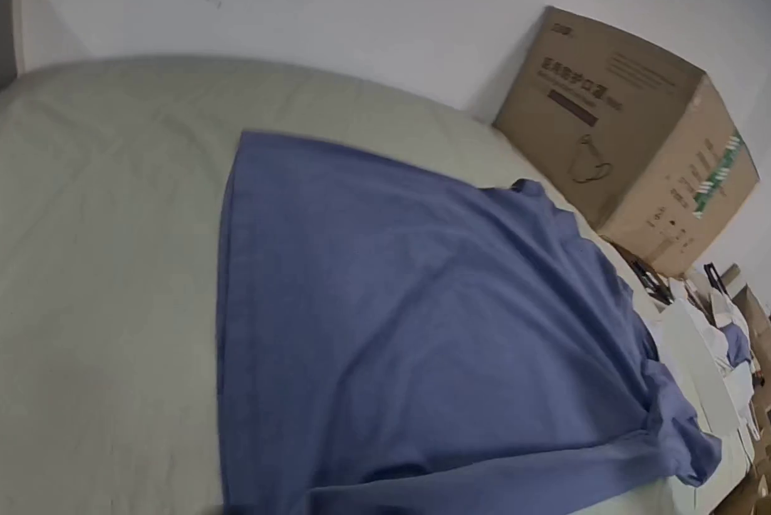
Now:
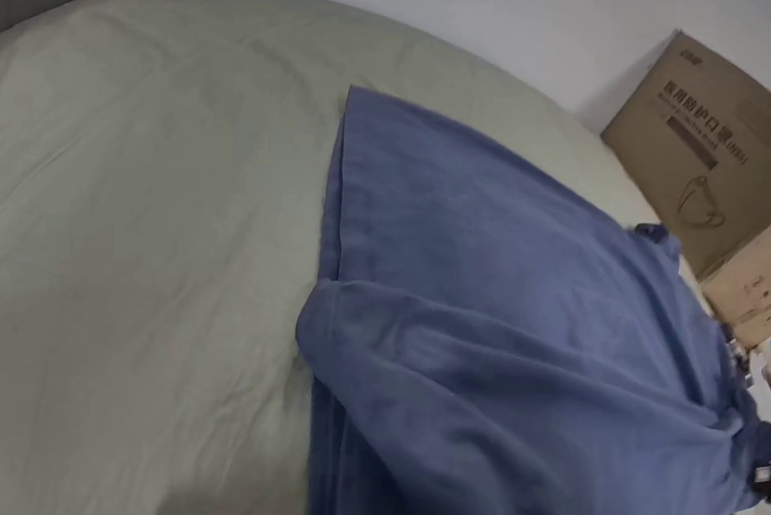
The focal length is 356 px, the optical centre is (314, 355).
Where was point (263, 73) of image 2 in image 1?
[174, 145]
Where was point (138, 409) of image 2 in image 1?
[122, 370]
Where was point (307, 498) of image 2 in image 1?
[227, 402]
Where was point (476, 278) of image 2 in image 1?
[335, 262]
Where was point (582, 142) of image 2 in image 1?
[464, 133]
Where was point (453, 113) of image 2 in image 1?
[328, 142]
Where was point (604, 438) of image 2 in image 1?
[461, 350]
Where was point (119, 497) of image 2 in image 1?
[116, 420]
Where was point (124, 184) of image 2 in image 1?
[91, 245]
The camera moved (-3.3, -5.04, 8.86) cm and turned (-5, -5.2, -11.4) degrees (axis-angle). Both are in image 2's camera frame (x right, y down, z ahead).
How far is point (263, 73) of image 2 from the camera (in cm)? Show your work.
Match in image 1: (174, 145)
Lens distortion: too large to triangulate
Depth ≈ 25.5 cm
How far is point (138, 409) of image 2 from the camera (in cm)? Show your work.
Match in image 1: (122, 370)
Lens distortion: too large to triangulate
Depth ≈ 12.0 cm
